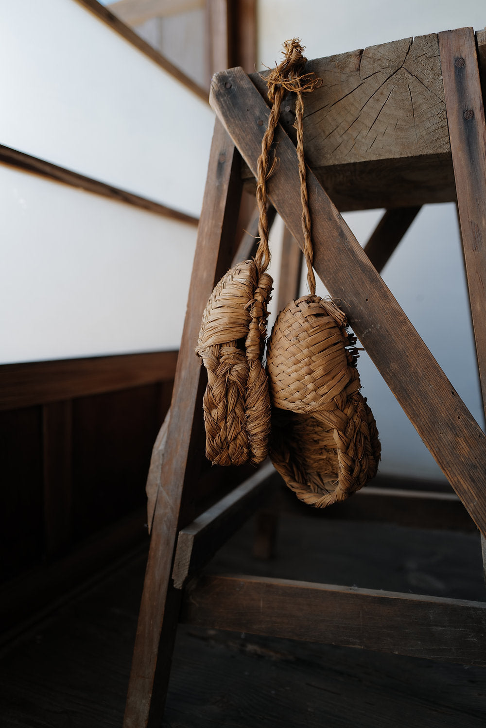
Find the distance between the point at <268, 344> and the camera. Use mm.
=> 722 mm
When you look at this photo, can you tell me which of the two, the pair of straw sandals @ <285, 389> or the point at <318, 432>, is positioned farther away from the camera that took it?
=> the point at <318, 432>
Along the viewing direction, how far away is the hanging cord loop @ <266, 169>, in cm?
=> 77.9 cm
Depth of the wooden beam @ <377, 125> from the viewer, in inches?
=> 30.0 in
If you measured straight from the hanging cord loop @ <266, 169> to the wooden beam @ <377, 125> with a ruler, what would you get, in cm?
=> 14.4 cm
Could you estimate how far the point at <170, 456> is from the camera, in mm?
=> 838 mm
